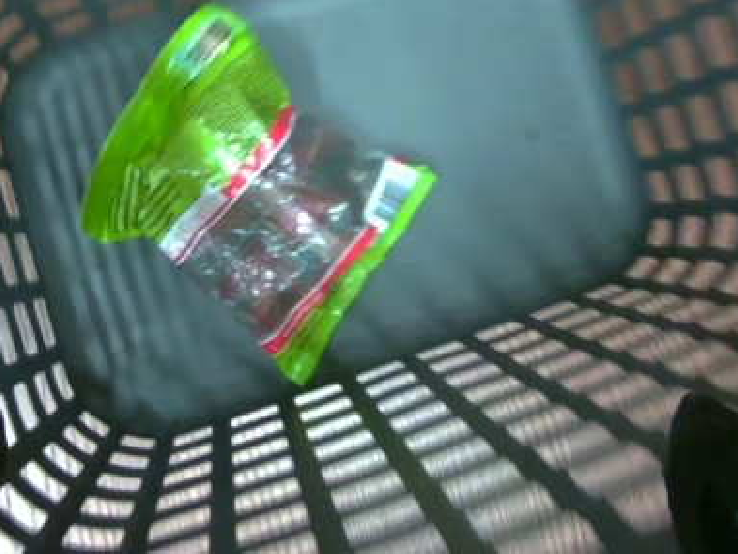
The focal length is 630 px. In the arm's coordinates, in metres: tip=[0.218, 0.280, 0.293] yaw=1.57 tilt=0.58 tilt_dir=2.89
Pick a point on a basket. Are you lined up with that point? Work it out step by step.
Basket: pixel (644, 24)
Where the gripper would land: (250, 316)
Offset right in the image: about 0.217 m
Offset up in the image: about 0.164 m
Image right, in the arm's axes = (cos(yaw), sin(yaw)) = (cos(1.57), sin(1.57)) = (0.001, 1.000)
Image up, in the arm's axes = (-sin(yaw), cos(yaw)) = (-1.000, 0.001)
Move = offset right * image right + offset up * image up = 0.217 * (0.001, 1.000) + 0.164 * (-1.000, 0.001) = (-0.164, 0.217) m
New position = tip + move = (0.218, 0.280) + (-0.164, 0.217) = (0.054, 0.497) m
Length of the move = sqrt((-0.164)^2 + 0.217^2) = 0.272 m
Lined up (within 0.02 m)? 0.272 >= 0.02, so no
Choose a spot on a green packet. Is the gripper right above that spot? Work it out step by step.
Green packet: pixel (274, 206)
Where the gripper would land: (250, 316)
Offset right in the image: about 0.010 m
Offset up in the image: about 0.056 m
Image right, in the arm's axes = (cos(yaw), sin(yaw)) = (cos(1.57), sin(1.57)) = (0.001, 1.000)
Image up, in the arm's axes = (-sin(yaw), cos(yaw)) = (-1.000, 0.001)
Move = offset right * image right + offset up * image up = 0.010 * (0.001, 1.000) + 0.056 * (-1.000, 0.001) = (-0.056, 0.010) m
New position = tip + move = (0.218, 0.280) + (-0.056, 0.010) = (0.162, 0.290) m
Length of the move = sqrt((-0.056)^2 + 0.010^2) = 0.057 m
Lined up (within 0.02 m)? 0.057 >= 0.02, so no
